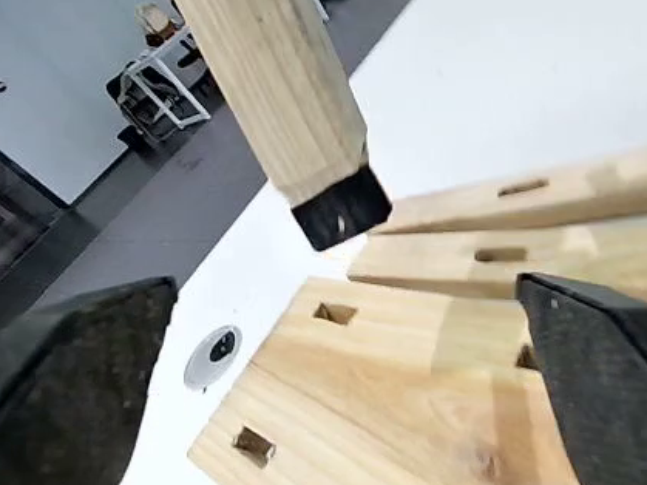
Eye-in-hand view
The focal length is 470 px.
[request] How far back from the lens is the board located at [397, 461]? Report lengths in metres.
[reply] It's 0.189 metres away.
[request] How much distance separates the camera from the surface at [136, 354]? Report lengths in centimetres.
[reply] I'd say 8.6 centimetres.
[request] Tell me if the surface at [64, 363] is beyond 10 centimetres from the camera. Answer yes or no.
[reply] No.
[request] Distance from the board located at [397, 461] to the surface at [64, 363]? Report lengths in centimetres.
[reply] About 15.8 centimetres apart.
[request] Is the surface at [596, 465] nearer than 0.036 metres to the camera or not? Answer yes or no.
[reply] No.
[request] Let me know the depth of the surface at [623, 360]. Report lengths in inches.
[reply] Roughly 2.3 inches.
